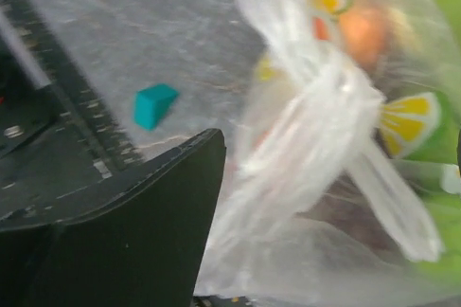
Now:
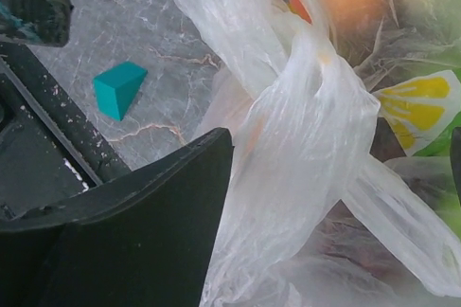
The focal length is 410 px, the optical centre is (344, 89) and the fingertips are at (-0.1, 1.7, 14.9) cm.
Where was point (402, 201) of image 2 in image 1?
[394, 180]
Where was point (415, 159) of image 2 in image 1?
[402, 161]
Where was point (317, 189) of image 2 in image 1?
[336, 154]
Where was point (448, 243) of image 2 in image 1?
[423, 219]
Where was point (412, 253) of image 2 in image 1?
[396, 219]
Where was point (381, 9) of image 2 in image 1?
[384, 47]
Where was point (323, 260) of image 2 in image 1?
[326, 224]
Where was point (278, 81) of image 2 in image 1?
[319, 77]
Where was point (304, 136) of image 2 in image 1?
[331, 116]
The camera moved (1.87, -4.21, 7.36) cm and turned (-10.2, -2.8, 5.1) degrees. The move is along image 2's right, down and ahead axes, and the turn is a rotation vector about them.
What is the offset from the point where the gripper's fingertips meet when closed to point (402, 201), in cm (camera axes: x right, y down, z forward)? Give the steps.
Same point in image 1: (394, 180)
Lens distortion: small
With the camera's turn undone = (394, 180) rotated by (10.2, 2.8, -5.1) degrees = (418, 100)
Disparity in y = 100 - 201 = -101 px
Pixels from centre = 100 - 89 = 11 px
Depth = (focal length * move down - pixels from centre * move ahead) / disparity = (410 * (-4.21) - 11 * 7.36) / (-101) = (-1726.1 - 80.96) / (-101) = -1807.06 / (-101) = 17.9 cm
Right of the camera = (x - centre x) * depth / focal length = (402 - 344) * 17.9 / 410 = 2.5 cm
Down from the camera = (y - centre y) * depth / focal length = (201 - 89) * 17.9 / 410 = 4.9 cm
From the fingertips = (right, down, depth) - fingertips = (2.5, 4.9, 17.9) - (-0.1, 1.7, 14.9) = (2.6, 3.2, 3.0) cm
Is that point where the fingertips would close? no
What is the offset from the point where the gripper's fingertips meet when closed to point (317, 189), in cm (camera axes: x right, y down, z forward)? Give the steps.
Same point in image 1: (336, 154)
Lens distortion: small
With the camera's turn undone = (336, 154) rotated by (10.2, 2.8, -5.1) degrees = (359, 80)
Disparity in y = 80 - 189 = -109 px
Pixels from centre = 80 - 89 = -9 px
Depth = (focal length * move down - pixels from centre * move ahead) / disparity = (410 * (-4.21) - (-9) * 7.36) / (-109) = (-1726.1 - (-66.24)) / (-109) = -1659.86 / (-109) = 15.2 cm
Right of the camera = (x - centre x) * depth / focal length = (317 - 344) * 15.2 / 410 = -1.0 cm
Down from the camera = (y - centre y) * depth / focal length = (189 - 89) * 15.2 / 410 = 3.7 cm
From the fingertips = (right, down, depth) - fingertips = (-1.0, 3.7, 15.2) - (-0.1, 1.7, 14.9) = (-0.9, 2.0, 0.3) cm
Is that point where the fingertips would close? maybe
